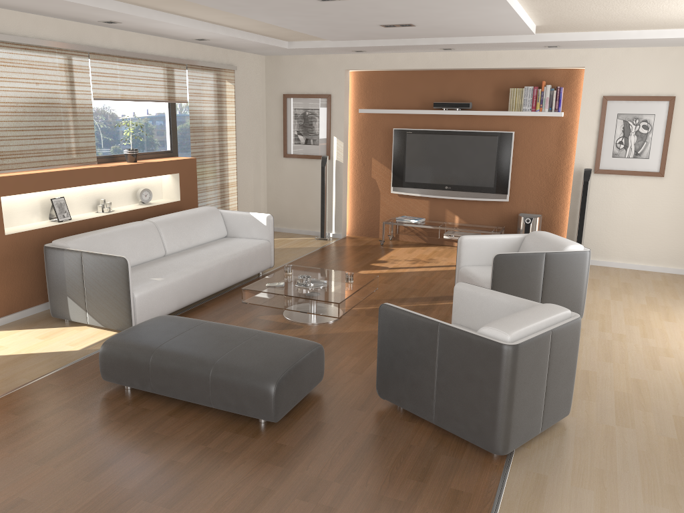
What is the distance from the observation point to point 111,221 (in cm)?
589

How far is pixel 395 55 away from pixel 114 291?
4.85m

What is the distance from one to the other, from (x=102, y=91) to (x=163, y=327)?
9.71 feet

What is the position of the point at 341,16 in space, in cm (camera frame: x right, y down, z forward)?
(0, -195, 480)

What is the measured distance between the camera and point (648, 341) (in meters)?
4.78

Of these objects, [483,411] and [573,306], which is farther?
[573,306]

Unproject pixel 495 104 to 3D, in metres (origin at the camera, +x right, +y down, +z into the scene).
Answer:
(1.95, -1.93, 7.52)

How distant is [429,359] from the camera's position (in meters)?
3.29

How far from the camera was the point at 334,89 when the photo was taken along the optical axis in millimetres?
8059

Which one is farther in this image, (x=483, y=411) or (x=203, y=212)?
(x=203, y=212)

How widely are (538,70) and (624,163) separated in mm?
1534

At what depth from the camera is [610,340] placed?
4.79m

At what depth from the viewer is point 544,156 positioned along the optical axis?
7422 mm

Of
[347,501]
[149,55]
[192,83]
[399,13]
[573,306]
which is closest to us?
[347,501]

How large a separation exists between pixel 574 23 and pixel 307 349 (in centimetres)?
407

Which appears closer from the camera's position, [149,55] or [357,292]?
[357,292]

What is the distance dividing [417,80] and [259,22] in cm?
275

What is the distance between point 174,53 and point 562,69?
179 inches

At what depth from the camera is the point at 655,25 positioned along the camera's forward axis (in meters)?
5.53

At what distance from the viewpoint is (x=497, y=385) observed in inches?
117

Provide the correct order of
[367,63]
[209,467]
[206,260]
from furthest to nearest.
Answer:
[367,63]
[206,260]
[209,467]

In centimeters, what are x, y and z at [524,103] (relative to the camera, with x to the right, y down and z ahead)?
(223, -186, 723)

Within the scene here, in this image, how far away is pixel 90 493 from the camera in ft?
9.11
